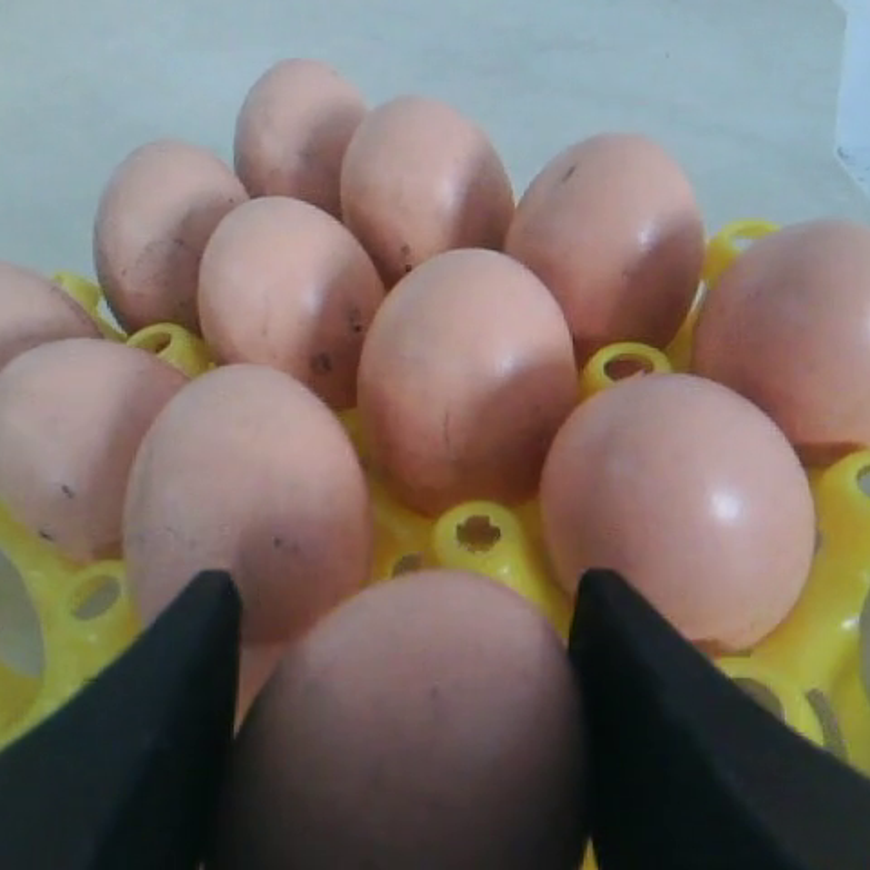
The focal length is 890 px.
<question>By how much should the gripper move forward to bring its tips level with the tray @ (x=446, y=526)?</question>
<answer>3 centimetres or so.</answer>
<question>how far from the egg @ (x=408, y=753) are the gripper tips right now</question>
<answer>Close to 3 centimetres.</answer>
